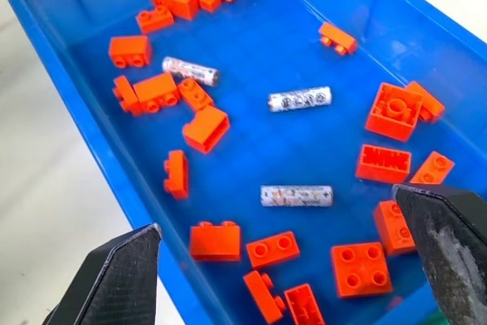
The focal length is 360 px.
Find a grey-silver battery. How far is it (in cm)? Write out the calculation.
Position in the image: (274, 194)
Opposite edges: (260, 196), (333, 196)
Apparent span = 333 - 260 = 73 px
Physical span ≈ 4.4 cm
Depth = focal length · physical span / apparent span = 360 · 4.4 / 73 = 21.7 cm
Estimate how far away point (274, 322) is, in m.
0.19
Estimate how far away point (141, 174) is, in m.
0.24
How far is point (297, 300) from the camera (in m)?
0.19
